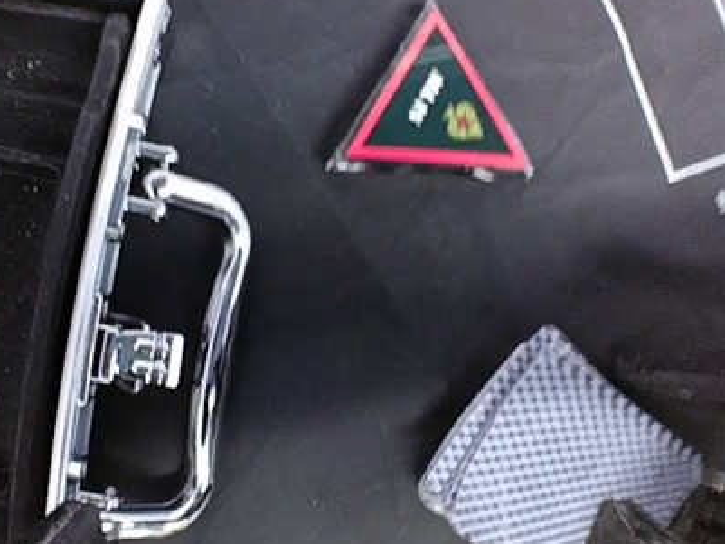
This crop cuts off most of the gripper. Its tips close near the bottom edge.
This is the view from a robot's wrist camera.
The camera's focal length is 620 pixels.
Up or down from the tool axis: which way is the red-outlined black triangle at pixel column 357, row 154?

up

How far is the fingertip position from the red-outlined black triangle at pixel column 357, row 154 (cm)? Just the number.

11.8

